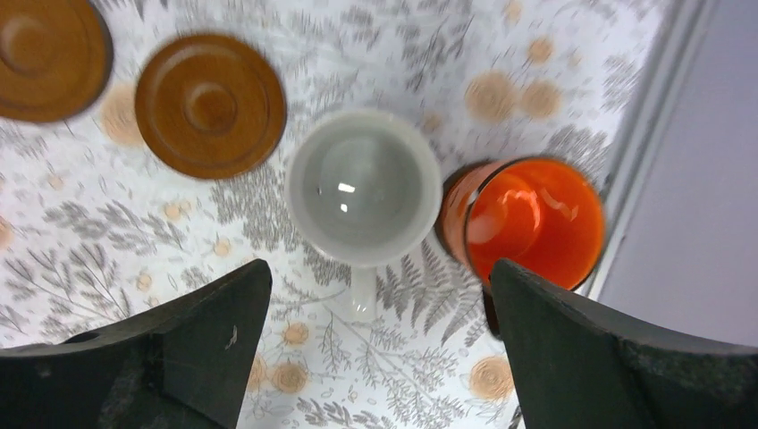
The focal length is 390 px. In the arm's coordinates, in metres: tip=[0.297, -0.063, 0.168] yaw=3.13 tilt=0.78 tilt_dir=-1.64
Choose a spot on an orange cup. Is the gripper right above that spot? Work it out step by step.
Orange cup: pixel (522, 207)
Going straight down, the gripper lands at: (374, 238)
Offset right in the picture ~ 0.121 m
Offset up in the picture ~ 0.011 m
Picture right, in the arm's axes = (cos(yaw), sin(yaw)) = (cos(3.13), sin(3.13)) = (-1.000, 0.012)
Picture up, in the arm's axes = (-sin(yaw), cos(yaw)) = (-0.012, -1.000)
Move = offset right * picture right + offset up * picture up = 0.121 * (-1.000, 0.012) + 0.011 * (-0.012, -1.000) = (-0.121, -0.010) m
New position = tip + move = (0.297, -0.063) + (-0.121, -0.010) = (0.176, -0.073) m
Length of the move = sqrt((-0.121)**2 + (-0.010)**2) = 0.121 m
Lined up (within 0.02 m)? 0.121 >= 0.02, so no
